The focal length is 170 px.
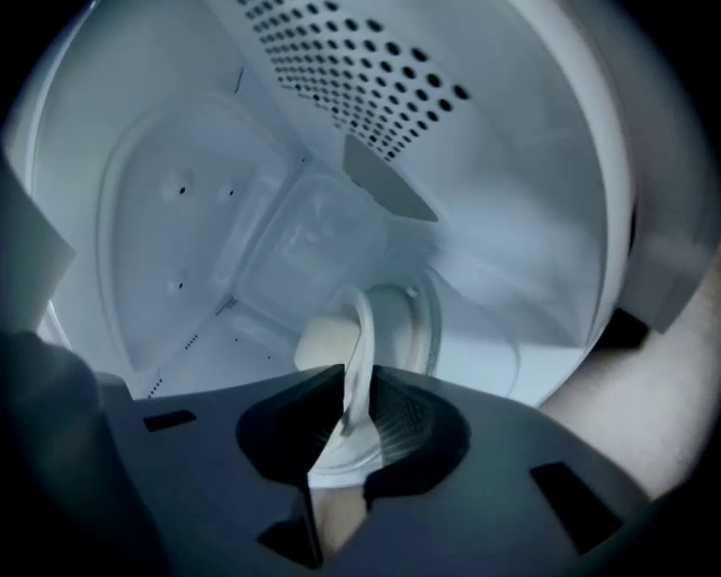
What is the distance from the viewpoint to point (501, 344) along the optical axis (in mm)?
73

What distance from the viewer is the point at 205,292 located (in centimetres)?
19.3

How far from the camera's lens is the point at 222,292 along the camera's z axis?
242 millimetres

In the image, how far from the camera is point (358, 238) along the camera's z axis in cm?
27.3

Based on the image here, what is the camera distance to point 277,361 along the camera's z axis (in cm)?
27.5

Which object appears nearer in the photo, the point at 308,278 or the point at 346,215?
the point at 346,215

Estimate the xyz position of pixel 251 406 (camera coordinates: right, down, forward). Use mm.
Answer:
(-41, 46, 50)

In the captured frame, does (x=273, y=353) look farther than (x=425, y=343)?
Yes

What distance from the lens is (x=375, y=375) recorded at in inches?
3.65

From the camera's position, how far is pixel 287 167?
7.25 inches

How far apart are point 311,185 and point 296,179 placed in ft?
0.077

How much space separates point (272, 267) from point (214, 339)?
0.501ft

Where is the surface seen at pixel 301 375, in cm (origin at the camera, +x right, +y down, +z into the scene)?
(-3.1, 4.9, 8.3)

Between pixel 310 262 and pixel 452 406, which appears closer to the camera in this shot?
pixel 452 406

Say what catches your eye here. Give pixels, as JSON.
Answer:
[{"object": "pale bun", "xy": [320, 343]}, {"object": "white dish", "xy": [363, 338]}]

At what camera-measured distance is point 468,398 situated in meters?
0.060

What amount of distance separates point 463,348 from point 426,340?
0.084 feet

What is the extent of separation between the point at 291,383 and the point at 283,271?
0.248m
